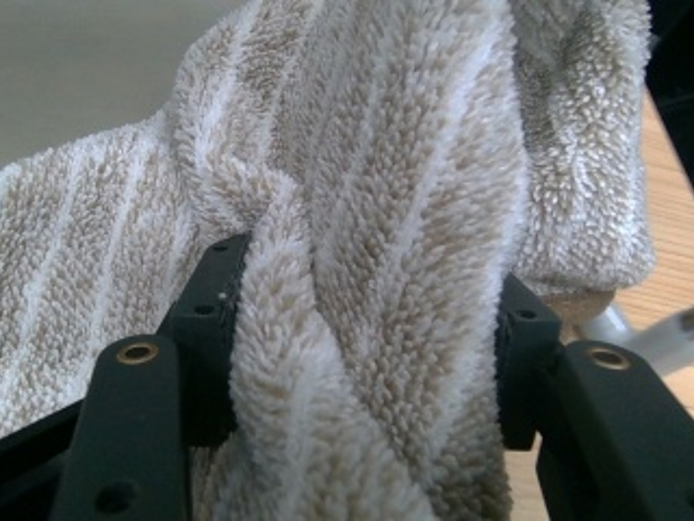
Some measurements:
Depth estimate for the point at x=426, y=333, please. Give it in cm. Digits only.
7.2
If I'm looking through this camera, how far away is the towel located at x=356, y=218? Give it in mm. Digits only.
78
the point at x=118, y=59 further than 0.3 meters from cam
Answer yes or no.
no
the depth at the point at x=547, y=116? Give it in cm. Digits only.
9.6
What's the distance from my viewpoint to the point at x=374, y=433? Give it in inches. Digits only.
2.7
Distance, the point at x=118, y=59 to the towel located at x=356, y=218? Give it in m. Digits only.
0.129
